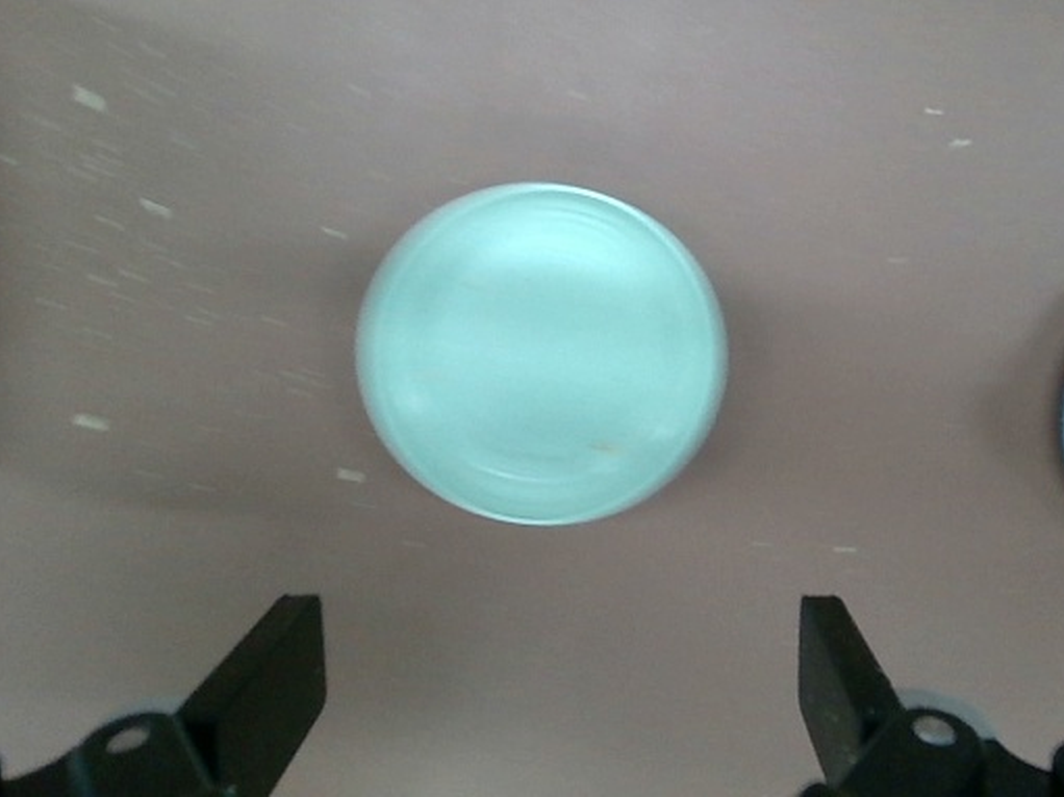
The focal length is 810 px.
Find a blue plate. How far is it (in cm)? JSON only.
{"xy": [546, 350], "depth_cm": 47.3}
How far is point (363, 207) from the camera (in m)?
0.453
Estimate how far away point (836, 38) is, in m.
0.451
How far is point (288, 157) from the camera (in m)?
0.444
